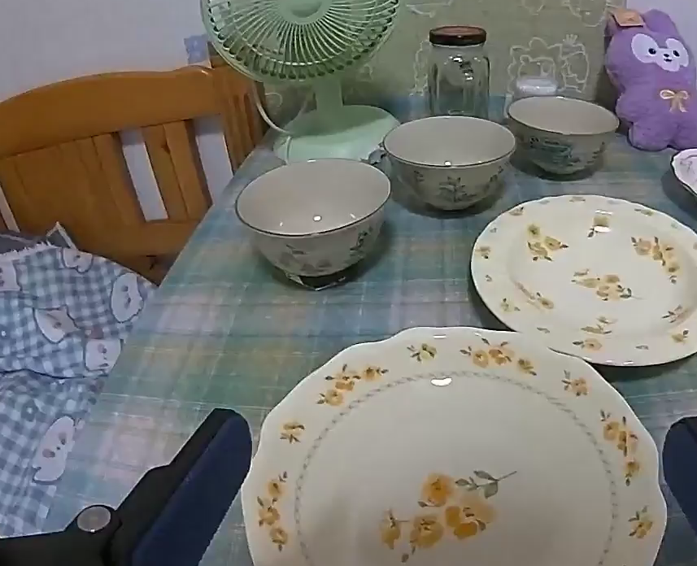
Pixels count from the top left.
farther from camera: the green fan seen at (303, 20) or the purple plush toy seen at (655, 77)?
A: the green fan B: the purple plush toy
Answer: B
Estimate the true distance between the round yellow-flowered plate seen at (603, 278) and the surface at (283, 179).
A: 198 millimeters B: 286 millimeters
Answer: B
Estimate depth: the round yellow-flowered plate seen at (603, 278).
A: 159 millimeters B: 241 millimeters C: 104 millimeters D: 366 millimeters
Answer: D
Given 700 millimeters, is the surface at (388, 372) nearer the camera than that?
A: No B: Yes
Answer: B
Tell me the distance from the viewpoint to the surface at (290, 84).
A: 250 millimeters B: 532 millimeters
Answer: B
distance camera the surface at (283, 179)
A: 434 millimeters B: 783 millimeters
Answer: A
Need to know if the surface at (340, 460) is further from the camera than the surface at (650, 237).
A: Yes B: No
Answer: B
